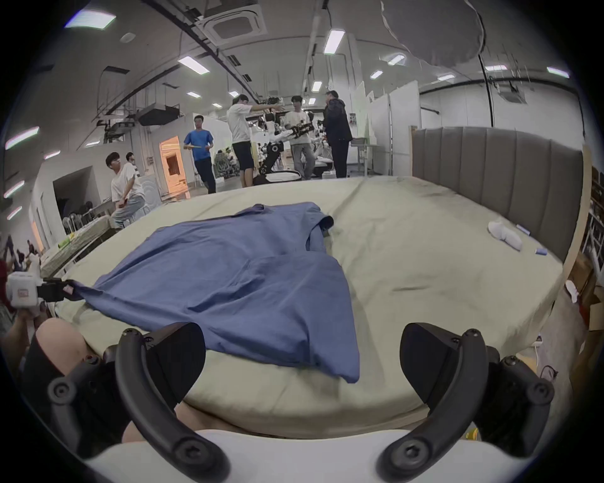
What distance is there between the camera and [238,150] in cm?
233.9

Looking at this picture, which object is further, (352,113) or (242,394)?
(352,113)

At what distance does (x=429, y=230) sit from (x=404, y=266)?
0.607ft

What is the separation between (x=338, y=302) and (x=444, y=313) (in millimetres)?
147

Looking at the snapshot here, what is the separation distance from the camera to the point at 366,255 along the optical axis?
313 millimetres

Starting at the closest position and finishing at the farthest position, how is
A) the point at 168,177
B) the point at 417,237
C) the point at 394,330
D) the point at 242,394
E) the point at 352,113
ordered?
the point at 242,394 < the point at 394,330 < the point at 417,237 < the point at 352,113 < the point at 168,177

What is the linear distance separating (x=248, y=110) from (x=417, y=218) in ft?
8.550

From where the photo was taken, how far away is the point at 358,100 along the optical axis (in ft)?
10.497

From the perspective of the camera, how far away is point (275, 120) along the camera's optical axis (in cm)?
208.9

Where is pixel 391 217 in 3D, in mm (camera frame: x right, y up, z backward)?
(251, 69, -459)

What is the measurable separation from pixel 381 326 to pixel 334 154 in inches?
103.30

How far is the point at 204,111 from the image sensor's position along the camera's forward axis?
5741 millimetres

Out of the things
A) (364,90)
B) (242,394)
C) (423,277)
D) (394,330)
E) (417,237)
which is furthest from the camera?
(364,90)

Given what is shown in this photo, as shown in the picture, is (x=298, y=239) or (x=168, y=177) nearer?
(x=298, y=239)

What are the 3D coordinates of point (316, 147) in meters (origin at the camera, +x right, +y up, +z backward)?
(0.342, 2.238, -3.869)

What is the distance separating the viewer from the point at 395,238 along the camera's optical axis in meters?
0.354

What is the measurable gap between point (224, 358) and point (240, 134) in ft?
9.193

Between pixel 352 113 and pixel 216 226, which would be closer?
pixel 216 226

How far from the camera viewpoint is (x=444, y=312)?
0.570ft

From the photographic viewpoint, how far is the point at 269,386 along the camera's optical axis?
13.2 cm

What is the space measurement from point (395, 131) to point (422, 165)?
2455 millimetres

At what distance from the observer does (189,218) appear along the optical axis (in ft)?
2.155

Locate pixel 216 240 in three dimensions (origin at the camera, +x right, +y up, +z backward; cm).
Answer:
(-20.3, 0.4, -39.6)
